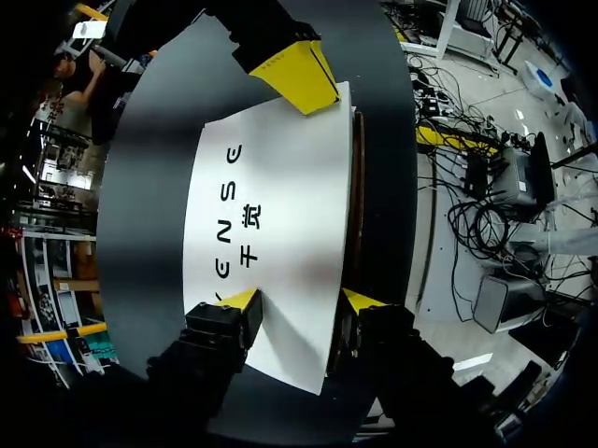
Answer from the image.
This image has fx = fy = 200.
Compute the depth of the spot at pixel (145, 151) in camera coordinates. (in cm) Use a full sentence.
The spot at pixel (145, 151) has a depth from the camera of 24.9 centimeters.
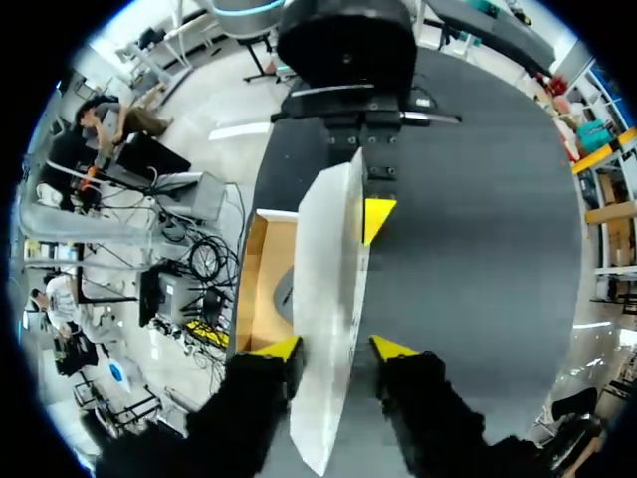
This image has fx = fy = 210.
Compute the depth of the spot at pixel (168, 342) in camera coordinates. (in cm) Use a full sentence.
The spot at pixel (168, 342) has a depth from the camera of 114.2 centimeters.
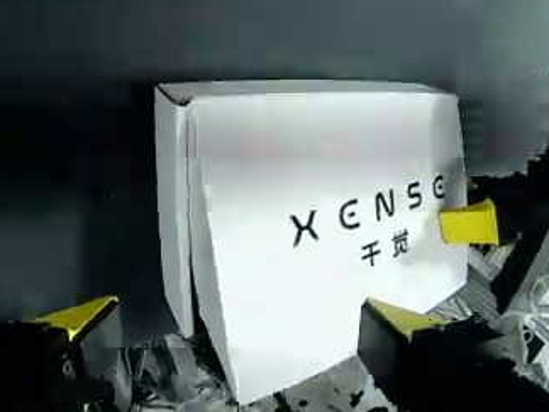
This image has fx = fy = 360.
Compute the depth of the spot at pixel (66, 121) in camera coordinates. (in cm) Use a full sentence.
The spot at pixel (66, 121) has a depth from the camera of 14.4 centimeters.
